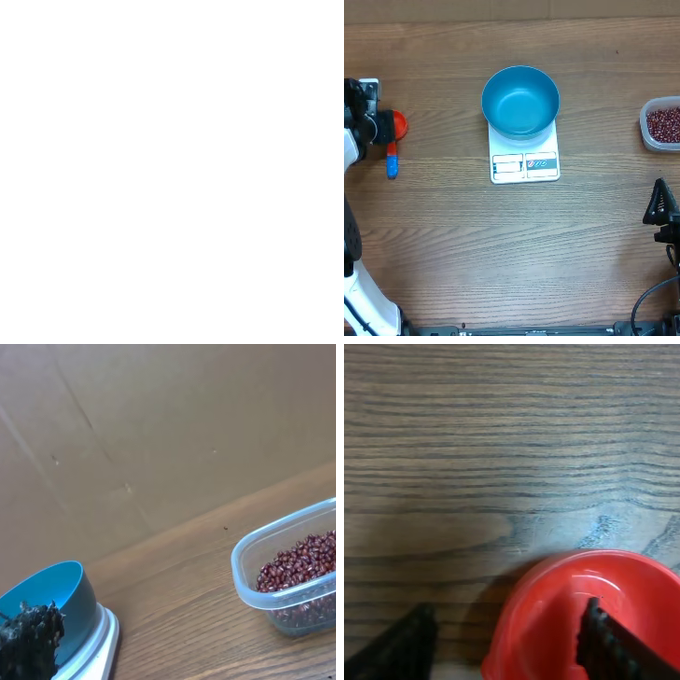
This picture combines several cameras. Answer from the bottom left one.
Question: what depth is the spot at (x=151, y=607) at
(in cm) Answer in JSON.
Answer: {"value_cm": 44.2}

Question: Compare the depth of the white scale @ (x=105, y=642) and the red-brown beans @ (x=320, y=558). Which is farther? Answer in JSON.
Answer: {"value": "white scale"}

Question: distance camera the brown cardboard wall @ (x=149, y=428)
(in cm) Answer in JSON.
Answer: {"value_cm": 58.5}

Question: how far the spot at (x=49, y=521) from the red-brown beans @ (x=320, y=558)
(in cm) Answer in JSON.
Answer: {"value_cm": 56.3}

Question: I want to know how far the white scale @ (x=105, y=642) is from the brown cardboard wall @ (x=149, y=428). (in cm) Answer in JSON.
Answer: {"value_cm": 37.8}

